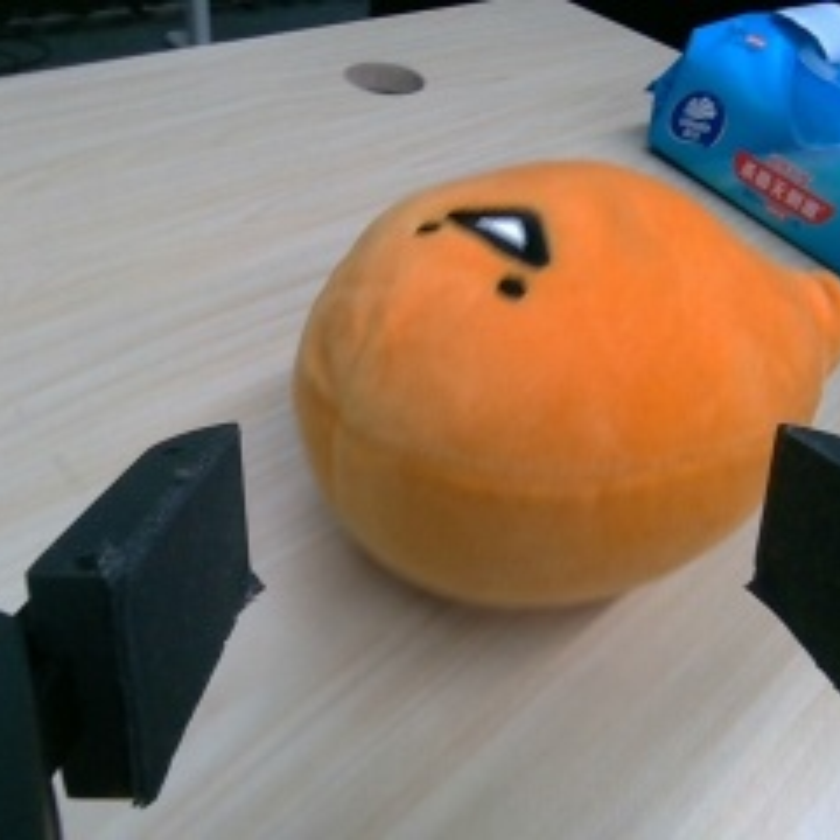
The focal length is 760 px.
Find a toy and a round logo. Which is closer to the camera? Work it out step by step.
Toy: at (561, 376), depth ≈ 15.0 cm
Round logo: at (698, 117), depth ≈ 40.3 cm
Depths: 15.0 < 40.3
Answer: toy
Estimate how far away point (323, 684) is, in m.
0.197
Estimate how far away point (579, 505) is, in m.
0.155
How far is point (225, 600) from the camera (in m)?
0.092
